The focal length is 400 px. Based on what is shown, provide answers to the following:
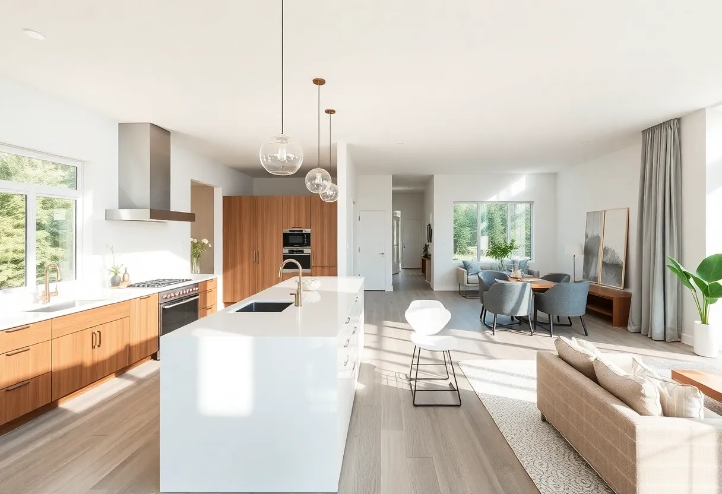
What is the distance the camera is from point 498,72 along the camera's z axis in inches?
138

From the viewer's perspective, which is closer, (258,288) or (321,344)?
(321,344)

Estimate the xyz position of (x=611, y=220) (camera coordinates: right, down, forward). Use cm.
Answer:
(446, -47, 710)

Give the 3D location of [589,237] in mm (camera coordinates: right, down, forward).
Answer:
(4498, -193, 7852)

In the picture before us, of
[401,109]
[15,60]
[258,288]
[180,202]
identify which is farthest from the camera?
[258,288]

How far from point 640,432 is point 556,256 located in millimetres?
8492

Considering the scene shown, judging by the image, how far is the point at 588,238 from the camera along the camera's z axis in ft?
25.9

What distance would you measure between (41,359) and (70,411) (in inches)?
20.3

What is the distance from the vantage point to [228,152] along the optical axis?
6.66m

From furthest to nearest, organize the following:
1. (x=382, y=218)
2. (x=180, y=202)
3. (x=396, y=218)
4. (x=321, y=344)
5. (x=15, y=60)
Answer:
(x=396, y=218) → (x=382, y=218) → (x=180, y=202) → (x=15, y=60) → (x=321, y=344)

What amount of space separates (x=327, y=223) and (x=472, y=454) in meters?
5.59

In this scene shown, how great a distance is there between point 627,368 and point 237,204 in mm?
6785

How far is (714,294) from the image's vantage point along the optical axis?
432 centimetres

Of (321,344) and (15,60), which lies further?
(15,60)

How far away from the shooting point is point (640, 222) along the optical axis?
565cm

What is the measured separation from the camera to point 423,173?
31.1ft

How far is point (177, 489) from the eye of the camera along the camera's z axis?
2.11m

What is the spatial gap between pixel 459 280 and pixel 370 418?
6.71 metres

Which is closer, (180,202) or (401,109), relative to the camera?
(401,109)

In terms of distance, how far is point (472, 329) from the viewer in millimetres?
5883

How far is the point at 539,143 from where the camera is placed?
6328 millimetres

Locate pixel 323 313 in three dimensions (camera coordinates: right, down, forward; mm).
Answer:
(-255, 451, 2691)

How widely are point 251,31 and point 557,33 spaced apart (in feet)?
7.09
